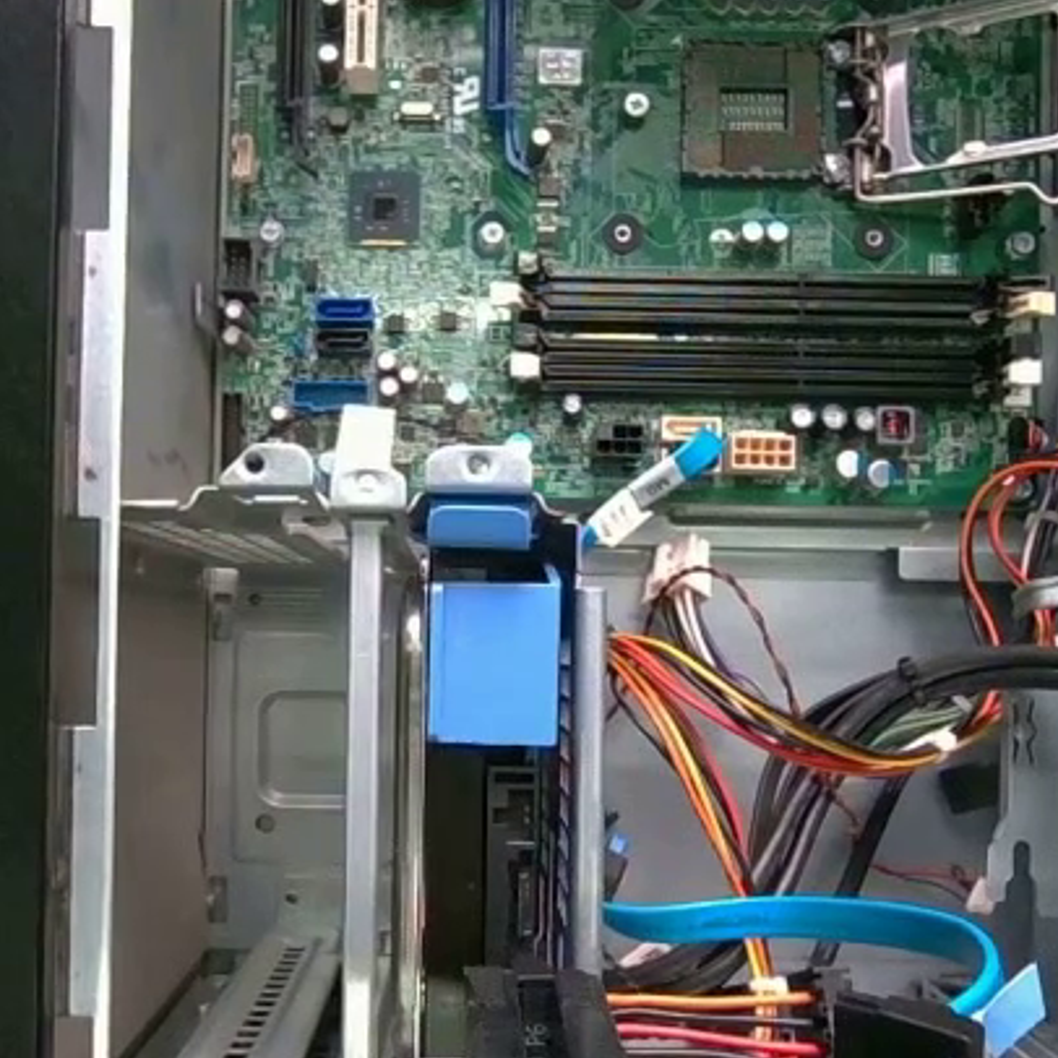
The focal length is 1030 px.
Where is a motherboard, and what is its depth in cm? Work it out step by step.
Location: (545, 217)
Endpoints: (222, 247), (1038, 247)
Size in pixels = 1038 − 222 = 816 px
True size ≈ 24.2 cm
Distance from the camera = focal length × true size / size in pixels = 1030 × 24.2 / 816 = 30.5 cm
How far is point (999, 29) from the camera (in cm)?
30.5
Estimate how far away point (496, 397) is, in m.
0.307
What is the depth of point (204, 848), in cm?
31.7
